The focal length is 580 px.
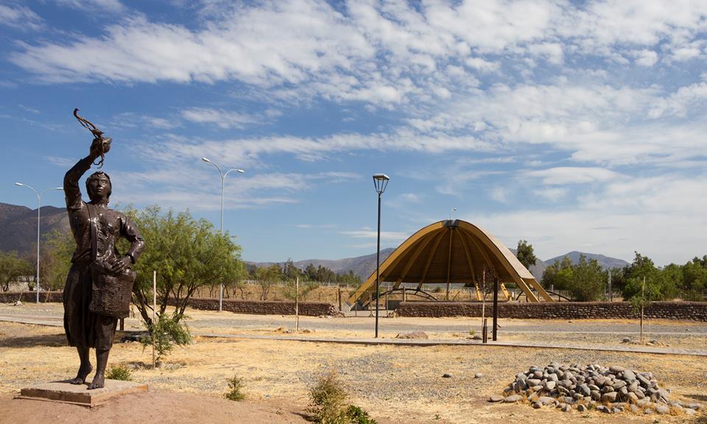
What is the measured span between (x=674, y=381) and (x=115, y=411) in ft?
41.6

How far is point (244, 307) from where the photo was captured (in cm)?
4156

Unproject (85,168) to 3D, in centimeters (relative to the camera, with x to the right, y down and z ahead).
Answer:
(-363, -58, 780)

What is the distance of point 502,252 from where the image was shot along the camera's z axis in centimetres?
4231

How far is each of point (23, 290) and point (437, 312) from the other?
166 ft

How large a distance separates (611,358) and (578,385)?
694 cm

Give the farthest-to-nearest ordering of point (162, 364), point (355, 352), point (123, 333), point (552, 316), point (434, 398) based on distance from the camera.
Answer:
point (552, 316)
point (123, 333)
point (355, 352)
point (162, 364)
point (434, 398)

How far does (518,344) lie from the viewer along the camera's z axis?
66.6 feet

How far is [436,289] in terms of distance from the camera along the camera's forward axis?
69938 millimetres

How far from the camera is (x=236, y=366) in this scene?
15945 mm

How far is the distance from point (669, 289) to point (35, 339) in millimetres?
48121

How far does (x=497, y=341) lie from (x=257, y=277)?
45874 millimetres

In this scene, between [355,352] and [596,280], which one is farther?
[596,280]

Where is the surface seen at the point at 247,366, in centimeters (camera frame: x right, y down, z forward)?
(-296, 431, 1599)

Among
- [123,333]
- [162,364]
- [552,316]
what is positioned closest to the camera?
[162,364]

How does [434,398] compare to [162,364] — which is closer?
[434,398]

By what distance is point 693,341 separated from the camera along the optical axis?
2328 centimetres

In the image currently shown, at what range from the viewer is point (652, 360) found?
56.1ft

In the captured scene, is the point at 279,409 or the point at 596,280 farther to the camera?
the point at 596,280

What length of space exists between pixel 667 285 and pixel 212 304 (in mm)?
38149

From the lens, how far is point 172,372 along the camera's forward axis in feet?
48.2

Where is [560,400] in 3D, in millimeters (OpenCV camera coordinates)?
(4059, 3698, 11258)

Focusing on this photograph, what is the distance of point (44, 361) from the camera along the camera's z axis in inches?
650
